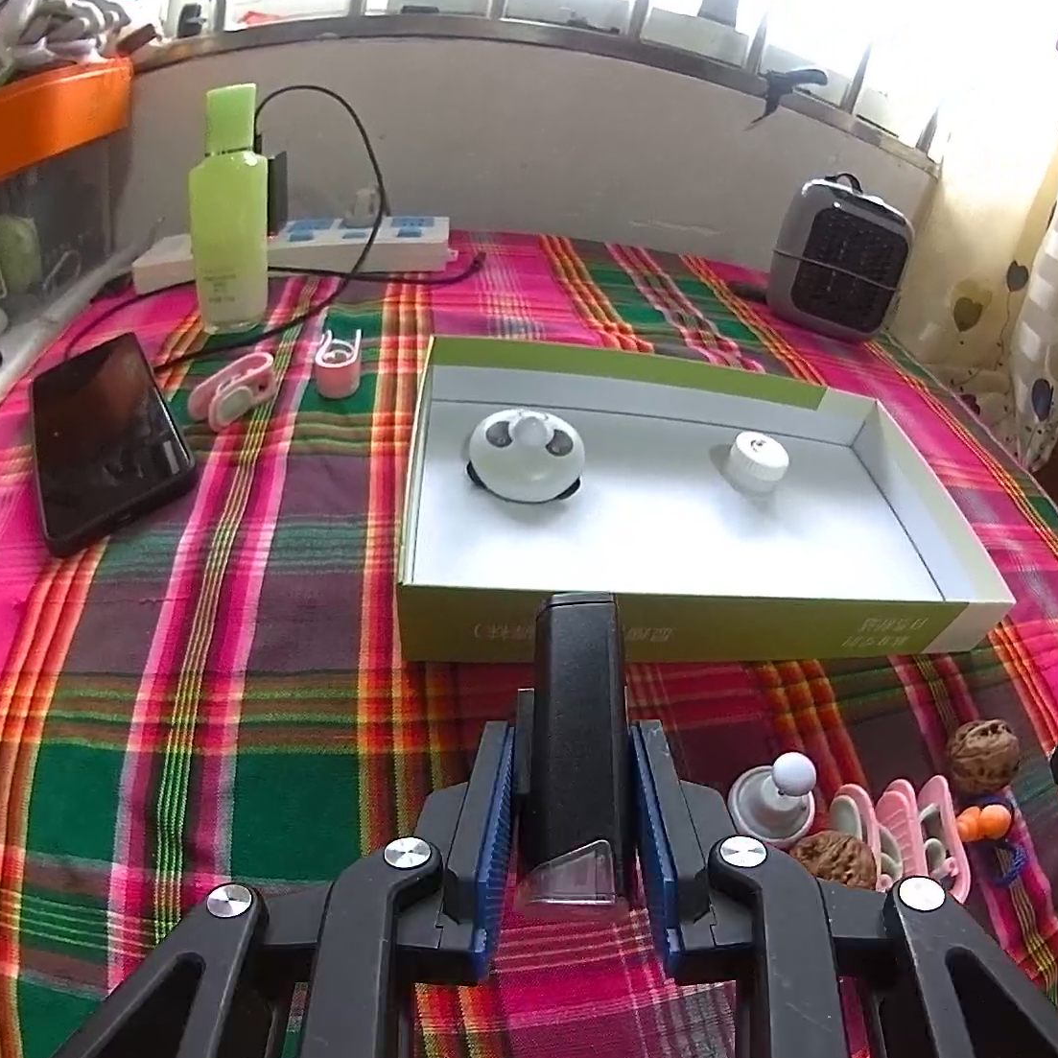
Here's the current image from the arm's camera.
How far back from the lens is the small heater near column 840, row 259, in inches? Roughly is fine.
15 in
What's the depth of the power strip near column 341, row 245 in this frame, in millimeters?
348 mm
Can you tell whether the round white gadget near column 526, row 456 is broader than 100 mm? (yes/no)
no
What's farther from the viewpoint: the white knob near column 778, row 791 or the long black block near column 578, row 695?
the white knob
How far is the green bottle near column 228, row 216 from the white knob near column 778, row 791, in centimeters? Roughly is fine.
37 cm
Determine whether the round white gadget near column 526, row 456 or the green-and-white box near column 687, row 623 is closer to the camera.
the green-and-white box
